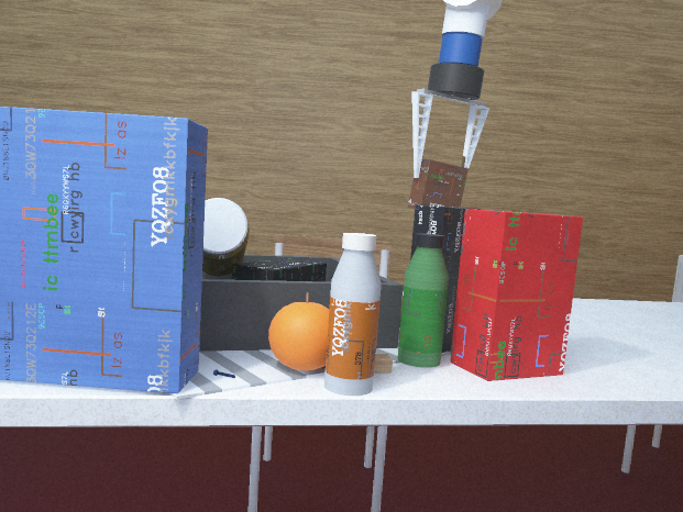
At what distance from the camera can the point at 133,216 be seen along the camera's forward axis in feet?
1.47

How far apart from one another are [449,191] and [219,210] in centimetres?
40.5

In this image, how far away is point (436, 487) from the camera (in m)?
1.99

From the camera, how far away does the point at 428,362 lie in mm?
591

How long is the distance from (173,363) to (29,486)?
172.1 centimetres

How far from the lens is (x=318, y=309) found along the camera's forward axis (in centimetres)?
54.0

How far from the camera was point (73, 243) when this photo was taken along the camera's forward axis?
1.478 ft

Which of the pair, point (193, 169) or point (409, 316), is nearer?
point (193, 169)

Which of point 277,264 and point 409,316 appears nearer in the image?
point 409,316

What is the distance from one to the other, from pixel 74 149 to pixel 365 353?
29.3 cm

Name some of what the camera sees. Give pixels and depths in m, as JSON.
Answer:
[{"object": "bottle", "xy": [423, 303], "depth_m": 0.584}, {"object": "box", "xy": [438, 185], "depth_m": 0.881}, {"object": "jar", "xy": [223, 236], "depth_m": 0.634}]

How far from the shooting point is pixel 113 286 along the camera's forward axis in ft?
1.49

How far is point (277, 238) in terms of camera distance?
6.611 feet

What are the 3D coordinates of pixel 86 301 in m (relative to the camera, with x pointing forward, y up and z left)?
(0.455, -0.037, 0.209)

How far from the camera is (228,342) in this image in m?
0.60

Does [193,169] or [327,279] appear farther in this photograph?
[327,279]

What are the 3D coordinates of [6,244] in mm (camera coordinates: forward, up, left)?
(451, 9, 272)

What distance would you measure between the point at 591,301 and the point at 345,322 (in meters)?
0.81
